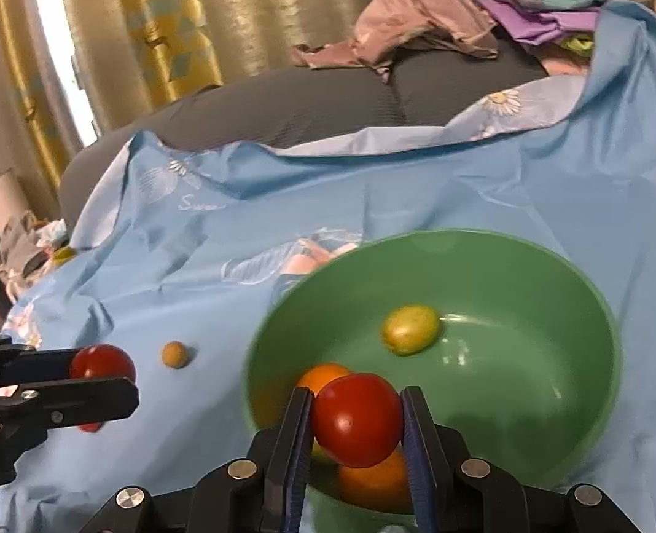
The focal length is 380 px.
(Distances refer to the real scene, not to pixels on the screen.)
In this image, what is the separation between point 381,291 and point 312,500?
6.94 inches

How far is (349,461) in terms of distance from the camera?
0.100 m

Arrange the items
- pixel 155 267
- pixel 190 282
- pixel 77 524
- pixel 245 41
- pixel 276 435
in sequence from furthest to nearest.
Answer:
pixel 245 41
pixel 155 267
pixel 190 282
pixel 77 524
pixel 276 435

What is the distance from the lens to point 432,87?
22.45 inches

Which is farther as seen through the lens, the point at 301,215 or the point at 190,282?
the point at 301,215

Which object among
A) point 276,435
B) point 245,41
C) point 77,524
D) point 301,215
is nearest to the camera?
point 276,435

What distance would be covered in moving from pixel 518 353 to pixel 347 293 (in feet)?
0.428

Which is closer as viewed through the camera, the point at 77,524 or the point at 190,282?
the point at 77,524

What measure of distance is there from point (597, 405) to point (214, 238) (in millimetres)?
500

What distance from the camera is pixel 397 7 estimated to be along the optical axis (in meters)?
0.546

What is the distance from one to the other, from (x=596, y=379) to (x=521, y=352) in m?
0.083

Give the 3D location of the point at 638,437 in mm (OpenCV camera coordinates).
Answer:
(194, 103, 160)

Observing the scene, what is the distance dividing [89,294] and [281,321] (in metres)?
0.419

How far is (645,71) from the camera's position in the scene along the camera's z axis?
0.391 meters

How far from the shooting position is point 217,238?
52.5 centimetres

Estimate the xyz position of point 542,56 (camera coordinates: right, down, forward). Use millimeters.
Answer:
(363, -380, 514)

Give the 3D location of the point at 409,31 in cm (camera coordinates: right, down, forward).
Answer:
(12.4, -39.1, 52.7)

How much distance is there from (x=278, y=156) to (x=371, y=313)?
0.413 m

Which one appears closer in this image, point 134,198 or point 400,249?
point 400,249

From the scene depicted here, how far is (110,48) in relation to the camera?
886mm

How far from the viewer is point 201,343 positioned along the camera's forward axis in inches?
13.95

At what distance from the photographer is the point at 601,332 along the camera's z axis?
156mm

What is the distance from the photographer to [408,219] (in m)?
0.430
